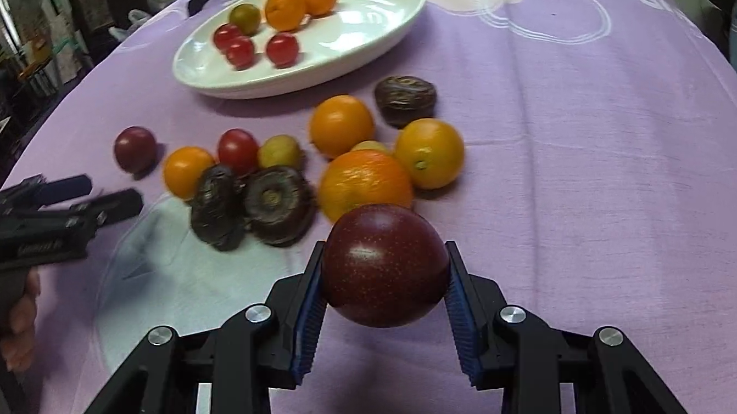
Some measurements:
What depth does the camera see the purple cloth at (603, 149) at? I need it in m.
0.179 meters

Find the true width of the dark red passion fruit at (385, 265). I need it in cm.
4.0 centimeters

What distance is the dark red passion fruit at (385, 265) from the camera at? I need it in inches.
3.7 inches

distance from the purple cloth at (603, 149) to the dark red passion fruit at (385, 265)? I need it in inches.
6.5 inches

